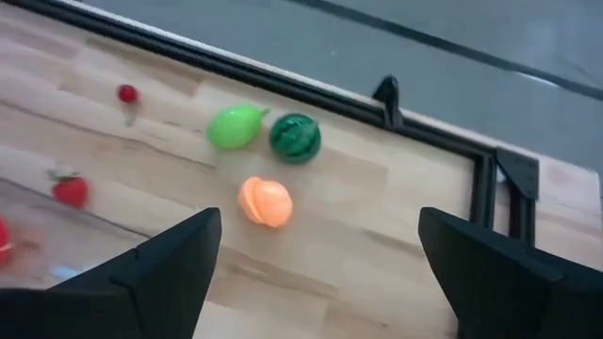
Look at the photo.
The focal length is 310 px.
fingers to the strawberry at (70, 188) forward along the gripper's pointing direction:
204mm
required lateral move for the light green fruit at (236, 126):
Left
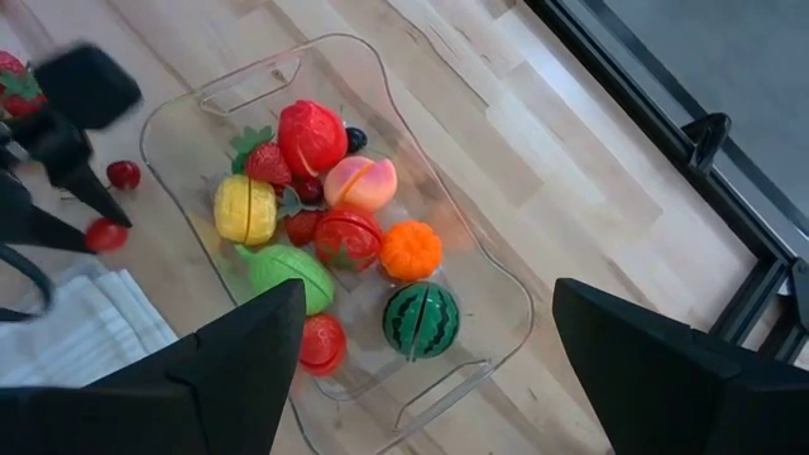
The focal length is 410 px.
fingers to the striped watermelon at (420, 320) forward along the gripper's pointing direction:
165mm
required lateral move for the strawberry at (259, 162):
Left
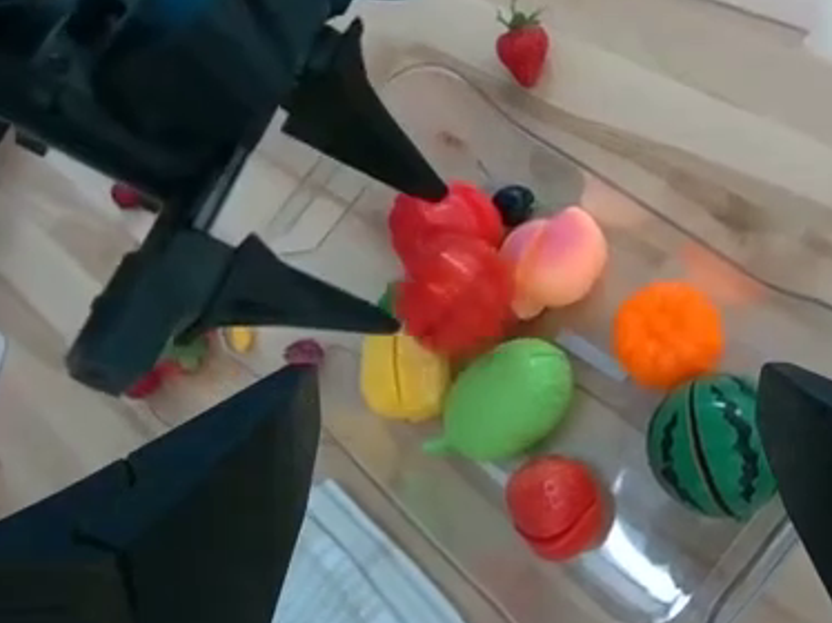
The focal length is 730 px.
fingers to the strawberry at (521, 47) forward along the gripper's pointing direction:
348mm
